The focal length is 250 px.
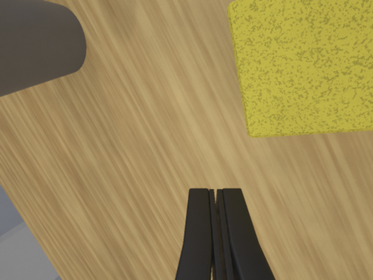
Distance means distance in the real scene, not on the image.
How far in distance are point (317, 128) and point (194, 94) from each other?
92 millimetres

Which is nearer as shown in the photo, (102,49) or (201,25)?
(201,25)

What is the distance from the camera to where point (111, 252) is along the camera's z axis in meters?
0.32

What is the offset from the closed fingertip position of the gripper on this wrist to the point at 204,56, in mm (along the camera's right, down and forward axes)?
(1, -83, 67)

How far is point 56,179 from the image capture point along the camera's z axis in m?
0.31

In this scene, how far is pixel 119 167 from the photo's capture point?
9.98 inches

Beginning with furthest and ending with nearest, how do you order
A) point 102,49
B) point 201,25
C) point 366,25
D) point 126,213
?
point 126,213 → point 102,49 → point 201,25 → point 366,25

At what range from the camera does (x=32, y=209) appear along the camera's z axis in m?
0.37

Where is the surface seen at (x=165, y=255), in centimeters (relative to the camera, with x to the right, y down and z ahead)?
(-2.3, 12.4, 27.1)

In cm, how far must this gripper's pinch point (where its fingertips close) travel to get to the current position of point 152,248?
20.0

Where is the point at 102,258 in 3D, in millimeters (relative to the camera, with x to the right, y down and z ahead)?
(-111, 156, 332)

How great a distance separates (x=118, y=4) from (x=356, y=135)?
7.34 inches

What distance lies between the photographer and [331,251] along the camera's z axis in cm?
18.4

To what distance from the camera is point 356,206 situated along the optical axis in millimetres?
165

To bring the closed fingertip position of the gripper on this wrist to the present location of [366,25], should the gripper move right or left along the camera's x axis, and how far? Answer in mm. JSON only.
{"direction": "right", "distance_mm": 60}

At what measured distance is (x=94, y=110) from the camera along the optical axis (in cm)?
24.1

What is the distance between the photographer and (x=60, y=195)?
1.056 ft

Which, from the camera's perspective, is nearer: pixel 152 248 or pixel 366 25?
pixel 366 25

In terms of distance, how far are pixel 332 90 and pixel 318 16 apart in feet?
0.11

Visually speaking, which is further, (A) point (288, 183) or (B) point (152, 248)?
(B) point (152, 248)

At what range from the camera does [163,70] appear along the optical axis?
19.2cm

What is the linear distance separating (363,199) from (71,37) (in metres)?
0.24

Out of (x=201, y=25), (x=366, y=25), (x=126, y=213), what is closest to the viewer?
(x=366, y=25)

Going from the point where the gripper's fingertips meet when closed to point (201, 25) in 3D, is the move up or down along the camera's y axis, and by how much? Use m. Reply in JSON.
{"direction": "up", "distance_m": 0.101}

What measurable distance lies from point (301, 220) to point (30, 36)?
0.749 ft

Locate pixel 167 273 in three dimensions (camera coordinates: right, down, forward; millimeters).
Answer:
(-21, 148, 280)
